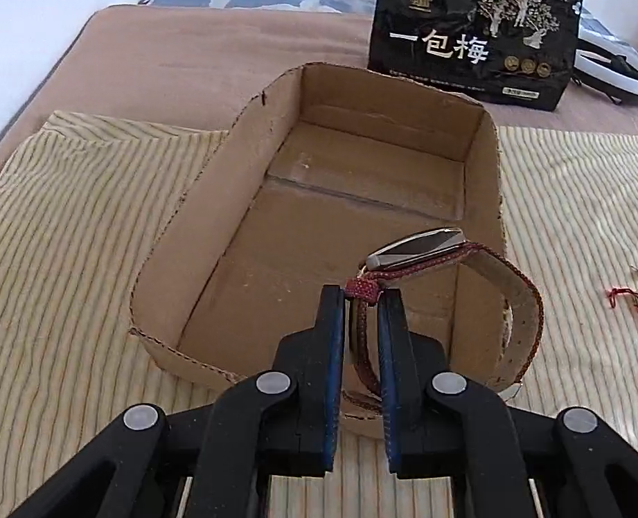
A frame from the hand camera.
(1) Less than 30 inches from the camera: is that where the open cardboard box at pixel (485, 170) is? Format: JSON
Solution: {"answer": true}
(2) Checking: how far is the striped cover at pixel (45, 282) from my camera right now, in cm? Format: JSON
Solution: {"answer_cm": 25.5}
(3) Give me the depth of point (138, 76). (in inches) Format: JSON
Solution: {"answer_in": 16.1}
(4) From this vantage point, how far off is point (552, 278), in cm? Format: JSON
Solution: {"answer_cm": 28.4}
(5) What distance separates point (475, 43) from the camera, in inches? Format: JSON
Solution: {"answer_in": 15.5}
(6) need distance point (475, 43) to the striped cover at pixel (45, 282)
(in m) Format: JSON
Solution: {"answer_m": 0.460}
